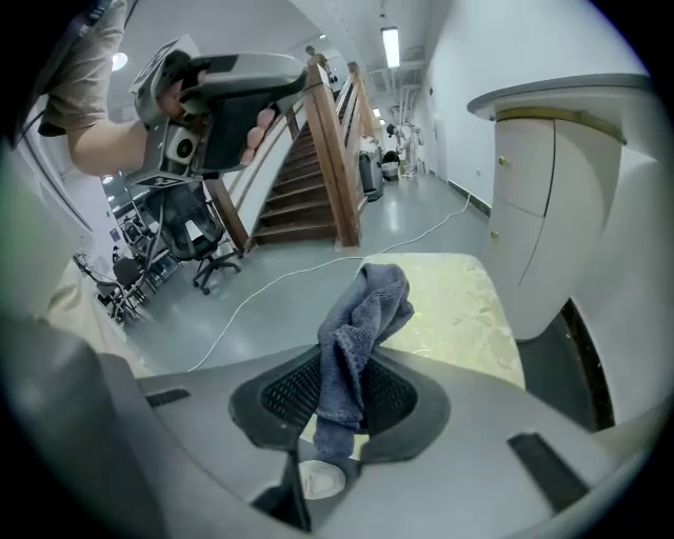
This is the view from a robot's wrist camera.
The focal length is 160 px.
Where in the image can you see the wooden staircase?
Answer: column 312, row 159
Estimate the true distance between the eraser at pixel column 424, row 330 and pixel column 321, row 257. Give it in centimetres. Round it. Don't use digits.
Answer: eraser not visible
How far does the camera sit from the seat at pixel column 462, row 305 in centimetres? Round it. Don't use digits.
Answer: nineteen centimetres
